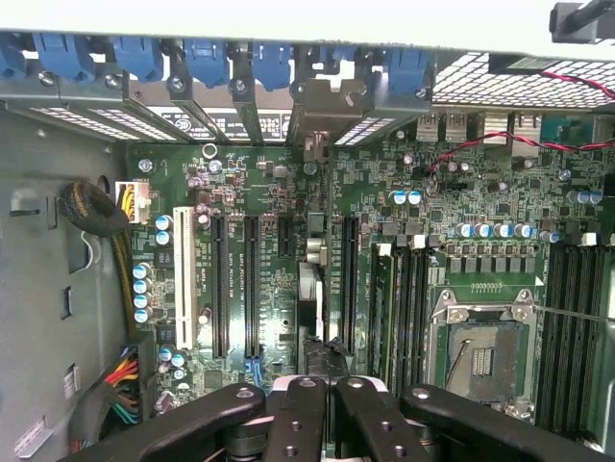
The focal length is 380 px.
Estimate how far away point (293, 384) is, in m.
0.108
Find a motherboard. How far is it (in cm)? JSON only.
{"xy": [452, 273], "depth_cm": 25.1}
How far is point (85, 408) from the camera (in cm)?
18.0
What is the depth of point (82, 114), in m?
0.142
